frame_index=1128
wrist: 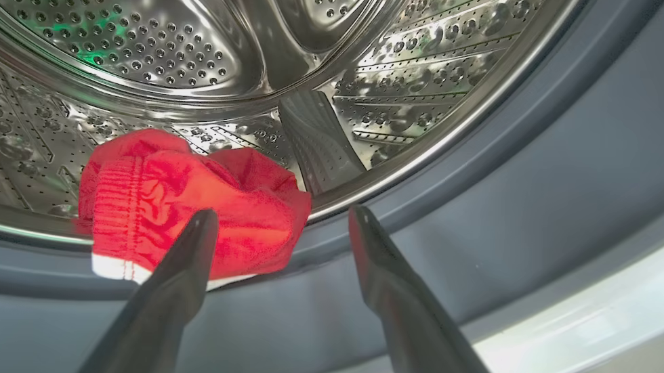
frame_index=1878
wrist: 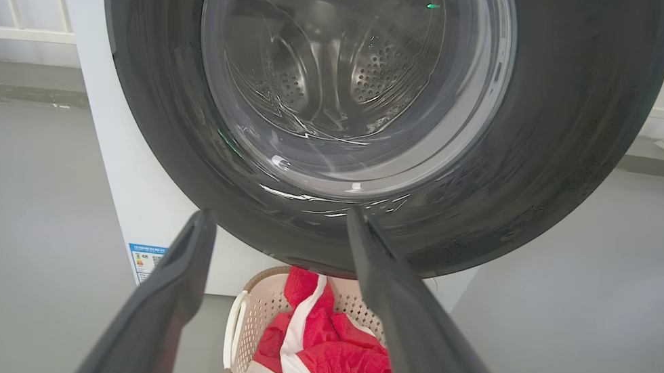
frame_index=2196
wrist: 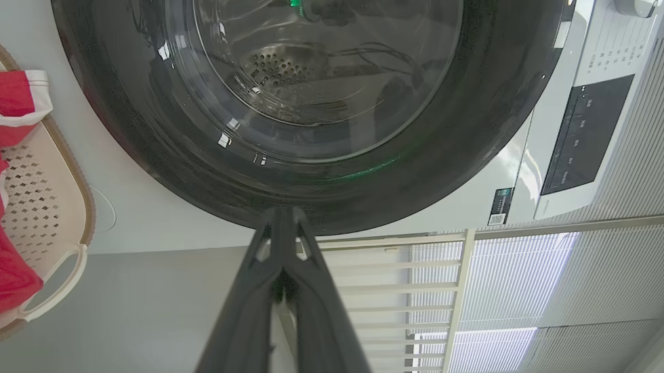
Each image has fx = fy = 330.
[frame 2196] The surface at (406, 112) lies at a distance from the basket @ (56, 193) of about 0.499 meters.
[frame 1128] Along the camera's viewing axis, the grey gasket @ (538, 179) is 0.149 meters out.
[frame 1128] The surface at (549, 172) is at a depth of 0.147 meters.
